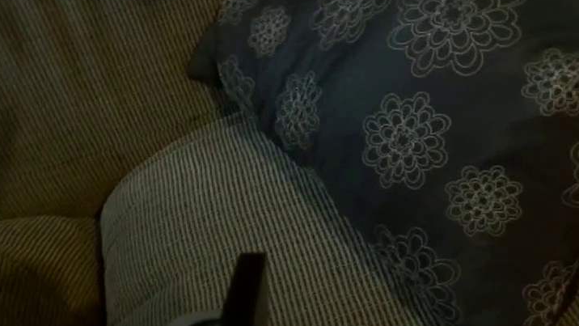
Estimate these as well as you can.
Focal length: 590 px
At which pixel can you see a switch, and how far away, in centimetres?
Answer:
I'd need a view that shows the switch, and this one doesn't.
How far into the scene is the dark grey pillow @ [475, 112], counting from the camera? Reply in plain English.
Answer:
42.4 centimeters or so.
